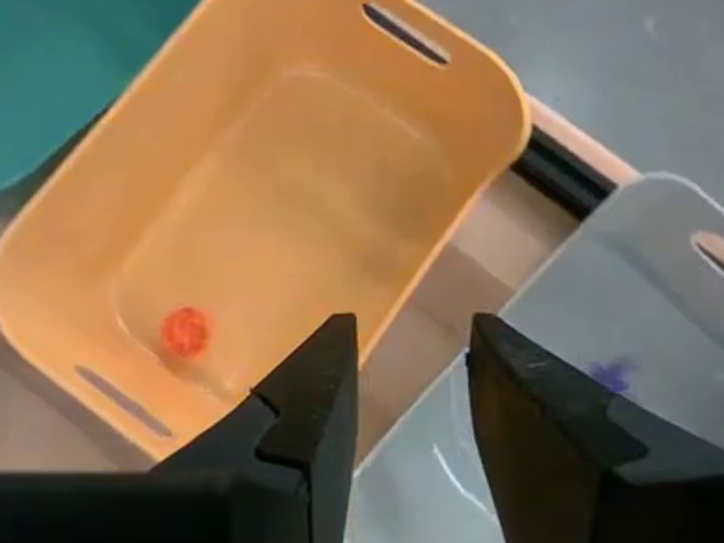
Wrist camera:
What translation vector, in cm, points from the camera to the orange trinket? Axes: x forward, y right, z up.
(28.8, -8.5, -4.0)

